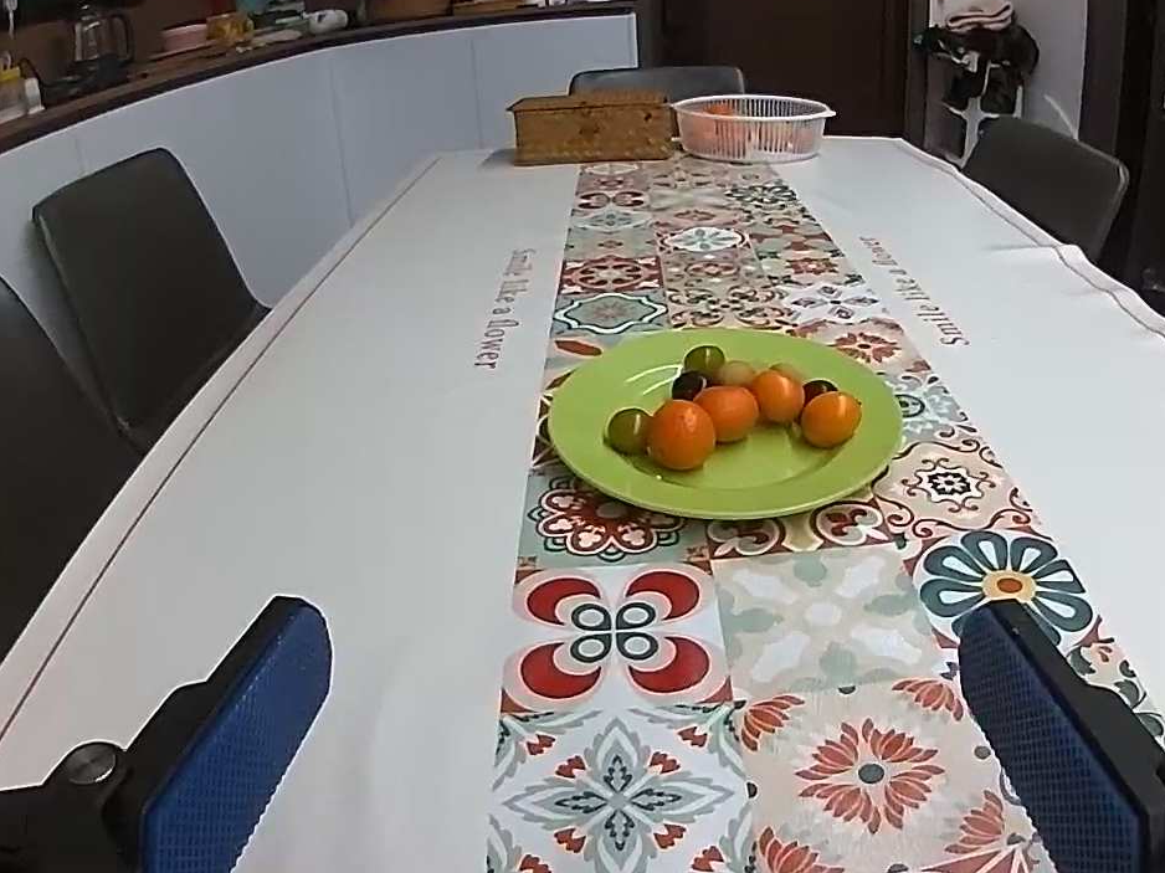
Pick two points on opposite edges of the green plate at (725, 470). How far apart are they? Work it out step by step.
Real size ~ 22.1 cm
Edges: (543, 424), (902, 424)
Size in pixels = 902 - 543 = 359 px
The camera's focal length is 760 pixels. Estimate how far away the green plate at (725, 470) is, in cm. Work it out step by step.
Distance from the camera = focal length * real size / size in pixels = 760 * 22.1 / 359 = 46.8 cm
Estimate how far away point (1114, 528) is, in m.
0.38
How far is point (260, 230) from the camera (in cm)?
156.9
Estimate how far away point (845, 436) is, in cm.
45.0
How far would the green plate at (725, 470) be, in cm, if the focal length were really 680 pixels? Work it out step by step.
Distance from the camera = focal length * real size / size in pixels = 680 * 22.1 / 359 = 41.9 cm
